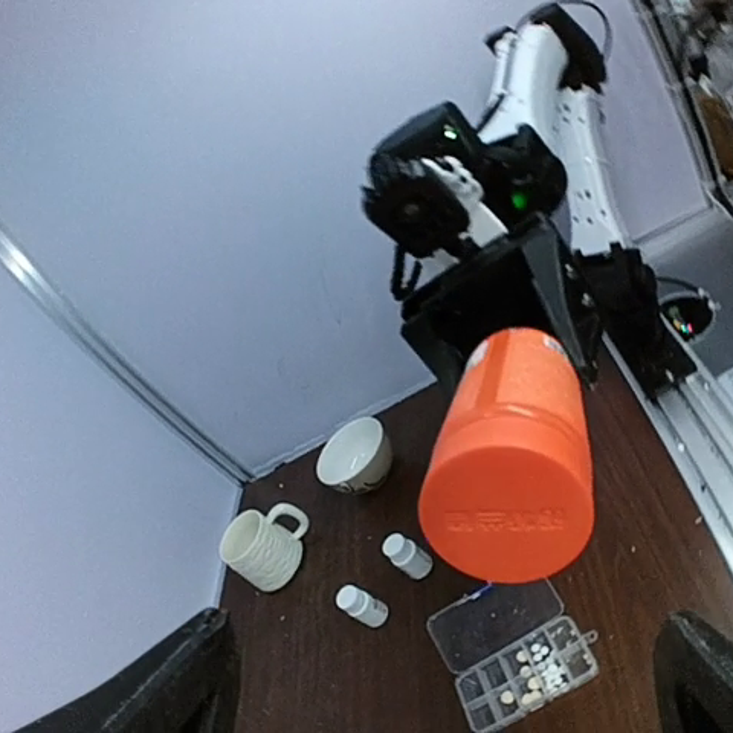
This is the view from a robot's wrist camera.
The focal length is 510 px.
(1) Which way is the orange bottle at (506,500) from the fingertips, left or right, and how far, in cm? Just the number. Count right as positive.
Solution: +1.6
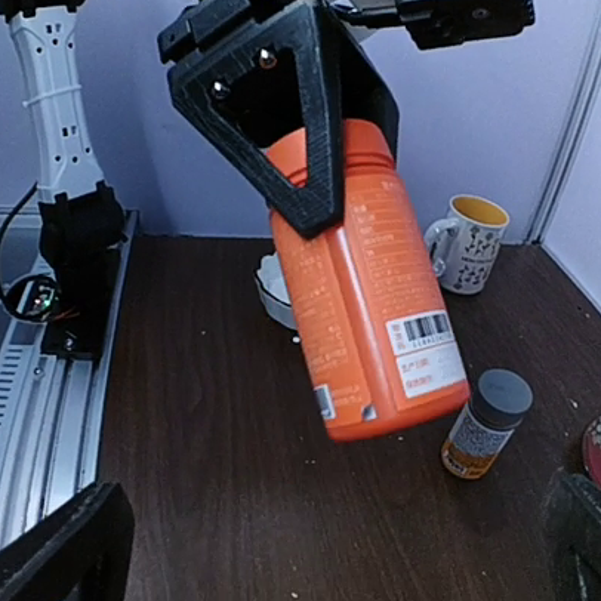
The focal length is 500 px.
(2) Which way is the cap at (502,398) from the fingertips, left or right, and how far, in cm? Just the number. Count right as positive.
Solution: +14.2
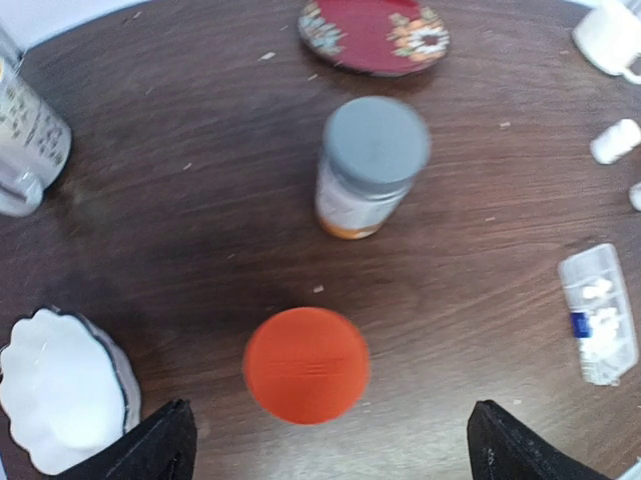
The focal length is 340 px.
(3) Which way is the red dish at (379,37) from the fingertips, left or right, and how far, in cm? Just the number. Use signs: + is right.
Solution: +4.8
